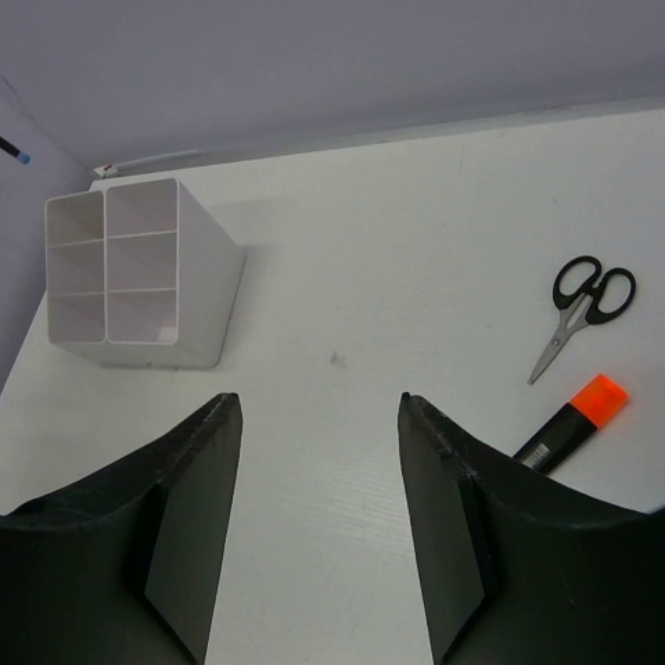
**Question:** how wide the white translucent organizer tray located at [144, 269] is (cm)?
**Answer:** Around 21.7 cm

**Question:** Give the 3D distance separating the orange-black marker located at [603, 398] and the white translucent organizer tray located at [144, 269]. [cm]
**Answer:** Around 46.0 cm

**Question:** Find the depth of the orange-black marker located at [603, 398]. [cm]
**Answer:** Around 38.6 cm

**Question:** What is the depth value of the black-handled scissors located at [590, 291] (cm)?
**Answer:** Around 43.1 cm

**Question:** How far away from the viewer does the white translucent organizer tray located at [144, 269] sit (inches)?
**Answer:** Around 23.5 in

